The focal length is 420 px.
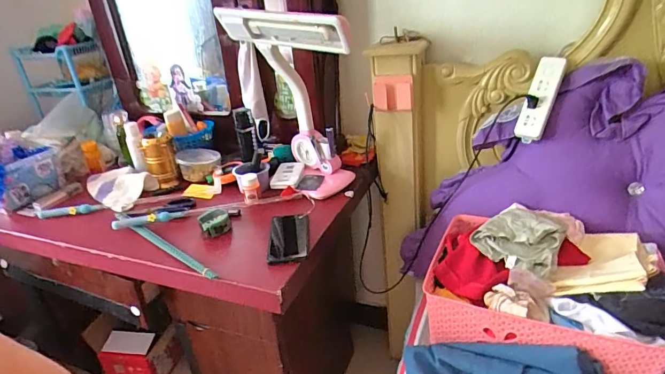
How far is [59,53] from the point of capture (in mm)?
1380

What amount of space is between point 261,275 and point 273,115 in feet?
1.85

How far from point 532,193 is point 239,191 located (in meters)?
0.69

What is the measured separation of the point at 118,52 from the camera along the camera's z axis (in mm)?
1356

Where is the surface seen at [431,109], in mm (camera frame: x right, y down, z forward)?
(260, -203, 1102)

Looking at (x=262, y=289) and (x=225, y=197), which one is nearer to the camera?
(x=262, y=289)

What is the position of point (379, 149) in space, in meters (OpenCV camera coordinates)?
(0.135, -0.106, 1.193)

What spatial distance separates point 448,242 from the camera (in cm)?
89.9

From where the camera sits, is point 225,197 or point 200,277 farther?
point 225,197

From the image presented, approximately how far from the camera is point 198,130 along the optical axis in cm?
120.3

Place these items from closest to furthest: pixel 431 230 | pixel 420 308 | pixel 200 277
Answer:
pixel 200 277 < pixel 420 308 < pixel 431 230

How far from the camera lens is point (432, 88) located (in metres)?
1.05

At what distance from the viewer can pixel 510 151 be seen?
96.9 centimetres

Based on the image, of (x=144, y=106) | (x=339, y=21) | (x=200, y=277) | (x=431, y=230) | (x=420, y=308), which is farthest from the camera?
(x=144, y=106)

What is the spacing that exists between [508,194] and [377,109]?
0.37m

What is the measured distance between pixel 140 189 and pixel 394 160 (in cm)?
69.2

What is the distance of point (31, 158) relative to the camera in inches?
43.51

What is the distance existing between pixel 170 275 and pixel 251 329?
257 millimetres

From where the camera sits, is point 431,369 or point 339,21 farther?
point 431,369

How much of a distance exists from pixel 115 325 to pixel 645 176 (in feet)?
5.25

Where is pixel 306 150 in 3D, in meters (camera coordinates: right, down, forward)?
(-0.068, -0.093, 1.084)

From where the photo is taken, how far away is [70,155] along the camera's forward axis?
4.062 ft

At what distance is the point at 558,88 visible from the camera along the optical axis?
876 mm
